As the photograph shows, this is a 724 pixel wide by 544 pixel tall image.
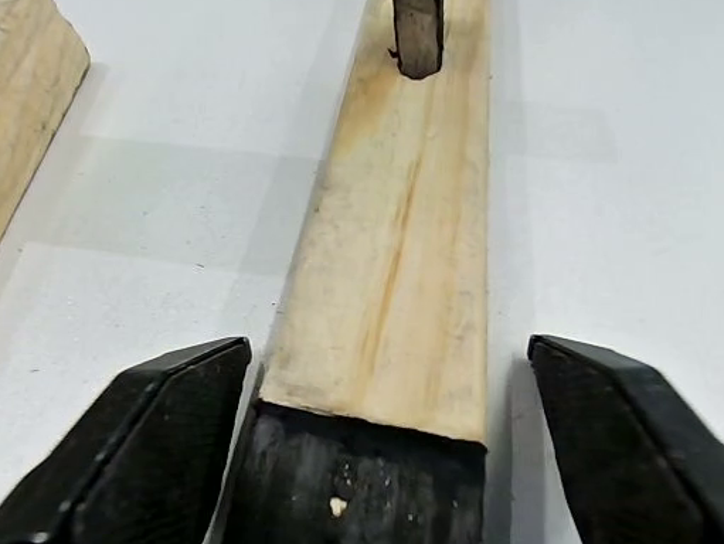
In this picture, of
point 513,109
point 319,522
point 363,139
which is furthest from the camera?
point 513,109

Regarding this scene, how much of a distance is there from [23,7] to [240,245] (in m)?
0.100

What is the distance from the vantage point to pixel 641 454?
0.055 meters

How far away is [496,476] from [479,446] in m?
0.022

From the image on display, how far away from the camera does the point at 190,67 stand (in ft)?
0.561

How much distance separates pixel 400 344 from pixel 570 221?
7.2 cm

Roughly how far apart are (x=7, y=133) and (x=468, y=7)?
0.462 ft

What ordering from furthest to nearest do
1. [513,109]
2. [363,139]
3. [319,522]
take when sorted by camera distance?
[513,109] → [363,139] → [319,522]

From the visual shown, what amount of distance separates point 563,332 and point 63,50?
18.2cm

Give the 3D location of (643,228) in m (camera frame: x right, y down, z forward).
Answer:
(0.080, -0.012, 0.119)

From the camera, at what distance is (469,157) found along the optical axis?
4.30 inches

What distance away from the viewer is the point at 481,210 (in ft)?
0.330

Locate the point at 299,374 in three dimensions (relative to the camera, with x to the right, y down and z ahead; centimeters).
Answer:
(-1.2, 1.9, 8.0)

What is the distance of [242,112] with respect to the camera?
6.16 inches

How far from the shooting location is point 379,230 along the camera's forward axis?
0.098 m

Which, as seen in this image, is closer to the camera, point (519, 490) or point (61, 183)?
point (519, 490)

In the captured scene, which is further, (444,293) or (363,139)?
(363,139)

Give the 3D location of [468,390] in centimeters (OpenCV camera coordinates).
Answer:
(2.0, 2.2, 7.7)

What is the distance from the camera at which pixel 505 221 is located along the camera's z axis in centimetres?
12.5

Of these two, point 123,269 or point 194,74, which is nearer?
point 123,269

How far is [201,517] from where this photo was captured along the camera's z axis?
0.075 m

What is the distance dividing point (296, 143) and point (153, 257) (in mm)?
56

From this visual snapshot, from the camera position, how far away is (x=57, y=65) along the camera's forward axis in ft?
0.513
